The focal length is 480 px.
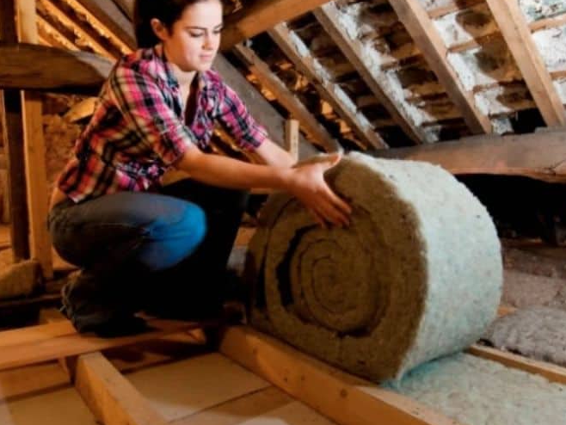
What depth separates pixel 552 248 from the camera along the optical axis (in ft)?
10.3

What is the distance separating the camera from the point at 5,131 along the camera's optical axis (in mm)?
2315

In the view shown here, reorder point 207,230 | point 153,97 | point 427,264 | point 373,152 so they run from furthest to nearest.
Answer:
point 373,152 → point 207,230 → point 153,97 → point 427,264

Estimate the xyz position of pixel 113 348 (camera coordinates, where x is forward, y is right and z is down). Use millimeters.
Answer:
(1399, -490, 392)

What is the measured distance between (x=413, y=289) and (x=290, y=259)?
1.38ft

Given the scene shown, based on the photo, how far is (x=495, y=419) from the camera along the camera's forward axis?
100 centimetres

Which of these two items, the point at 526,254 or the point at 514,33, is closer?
the point at 514,33

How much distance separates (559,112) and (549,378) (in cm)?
165

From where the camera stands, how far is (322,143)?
3529 millimetres

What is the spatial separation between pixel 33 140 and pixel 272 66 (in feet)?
4.98

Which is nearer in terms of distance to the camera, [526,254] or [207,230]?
[207,230]

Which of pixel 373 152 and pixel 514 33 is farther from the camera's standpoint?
pixel 373 152

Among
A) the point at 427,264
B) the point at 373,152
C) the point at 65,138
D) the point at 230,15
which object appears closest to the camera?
the point at 427,264

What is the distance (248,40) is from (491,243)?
219cm

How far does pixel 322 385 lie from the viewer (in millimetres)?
1161

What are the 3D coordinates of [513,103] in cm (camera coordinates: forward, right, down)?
(254, 124, -58)

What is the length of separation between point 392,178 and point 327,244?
0.26 metres

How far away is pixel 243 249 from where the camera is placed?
288cm

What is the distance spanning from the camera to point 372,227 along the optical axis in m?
1.13

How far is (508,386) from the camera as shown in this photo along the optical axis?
1144mm

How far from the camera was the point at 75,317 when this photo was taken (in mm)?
1460

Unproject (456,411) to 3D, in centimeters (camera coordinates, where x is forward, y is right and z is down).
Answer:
(103, 37, 43)

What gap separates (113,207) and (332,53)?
73.4 inches
